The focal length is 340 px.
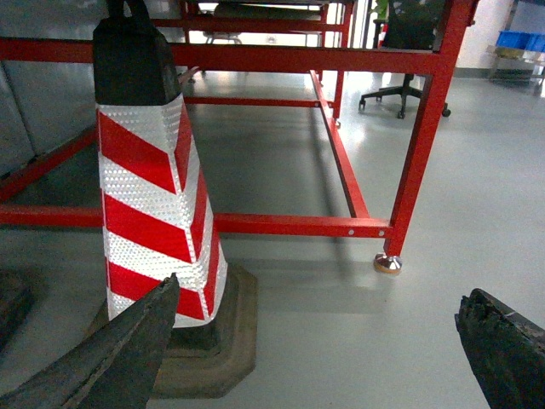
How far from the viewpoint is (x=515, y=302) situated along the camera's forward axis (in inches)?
33.97

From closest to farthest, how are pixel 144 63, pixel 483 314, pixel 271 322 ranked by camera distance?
1. pixel 483 314
2. pixel 144 63
3. pixel 271 322

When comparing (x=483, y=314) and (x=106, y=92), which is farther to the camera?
(x=106, y=92)

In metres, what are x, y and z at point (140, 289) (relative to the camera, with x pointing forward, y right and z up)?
(0.606, -0.247, -0.139)

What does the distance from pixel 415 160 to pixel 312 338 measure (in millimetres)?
466

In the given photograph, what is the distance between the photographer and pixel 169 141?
506mm

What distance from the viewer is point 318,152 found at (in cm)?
169.4

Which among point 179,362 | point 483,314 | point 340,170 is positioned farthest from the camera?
point 340,170

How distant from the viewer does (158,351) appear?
92 mm

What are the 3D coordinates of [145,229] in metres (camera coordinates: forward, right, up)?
(0.559, -0.219, -0.030)

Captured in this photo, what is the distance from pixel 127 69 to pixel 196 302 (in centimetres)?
40.1

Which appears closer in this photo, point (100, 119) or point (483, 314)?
point (483, 314)

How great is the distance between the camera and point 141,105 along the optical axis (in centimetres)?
48.2

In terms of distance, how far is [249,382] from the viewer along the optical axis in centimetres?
66.5

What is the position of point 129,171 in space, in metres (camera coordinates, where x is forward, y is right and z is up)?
(0.518, -0.226, 0.061)

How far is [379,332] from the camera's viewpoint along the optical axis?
2.565 feet

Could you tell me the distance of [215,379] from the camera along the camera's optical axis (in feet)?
2.090

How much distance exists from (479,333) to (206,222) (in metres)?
0.599

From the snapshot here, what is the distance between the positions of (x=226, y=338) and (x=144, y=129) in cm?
44.4

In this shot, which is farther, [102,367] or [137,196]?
[137,196]

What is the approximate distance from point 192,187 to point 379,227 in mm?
517

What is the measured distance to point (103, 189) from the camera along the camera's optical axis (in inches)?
20.89

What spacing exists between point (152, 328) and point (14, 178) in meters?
1.271
